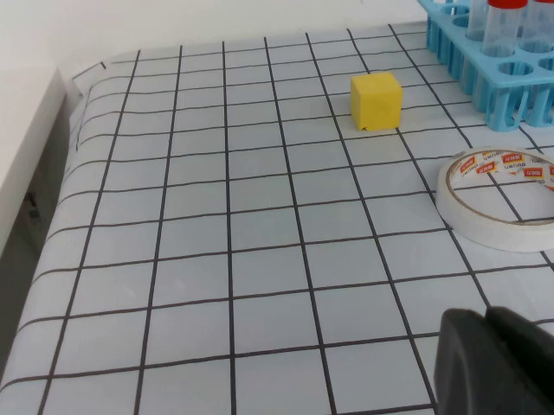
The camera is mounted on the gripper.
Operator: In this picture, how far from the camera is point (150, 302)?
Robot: approximately 32.5 centimeters
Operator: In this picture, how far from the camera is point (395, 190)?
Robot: approximately 39.7 centimeters
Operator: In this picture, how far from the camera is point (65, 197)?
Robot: approximately 41.6 centimeters
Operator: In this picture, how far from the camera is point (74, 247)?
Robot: approximately 36.7 centimeters
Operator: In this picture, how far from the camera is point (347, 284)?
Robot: approximately 32.7 centimeters
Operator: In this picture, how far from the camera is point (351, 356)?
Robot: approximately 28.8 centimeters
